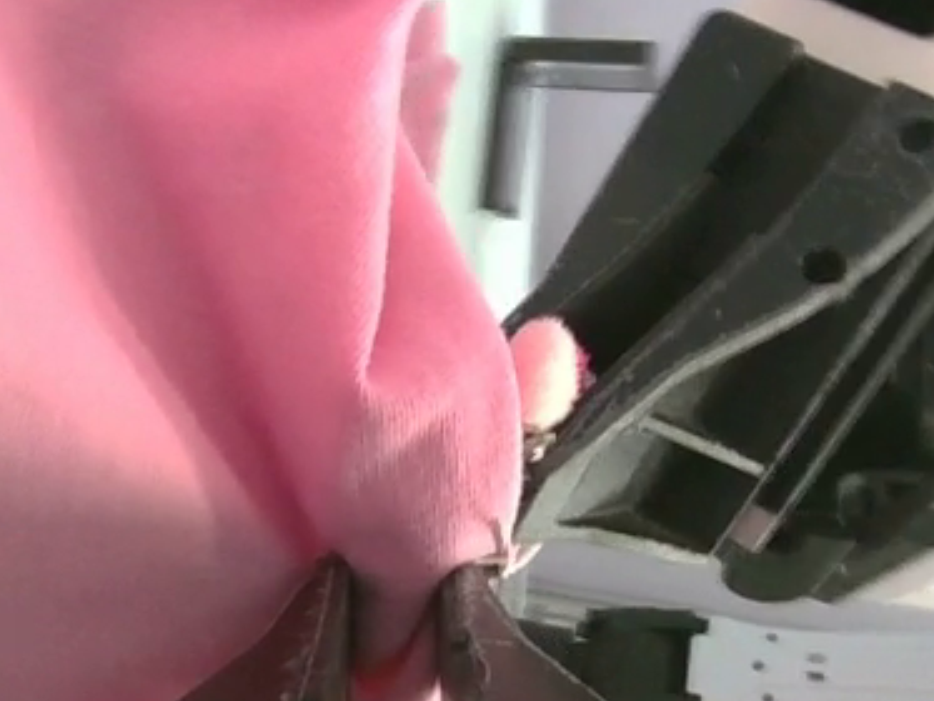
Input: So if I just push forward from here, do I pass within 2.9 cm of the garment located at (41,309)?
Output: no
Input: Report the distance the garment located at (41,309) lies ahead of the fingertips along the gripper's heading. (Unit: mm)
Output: Something like 6 mm.
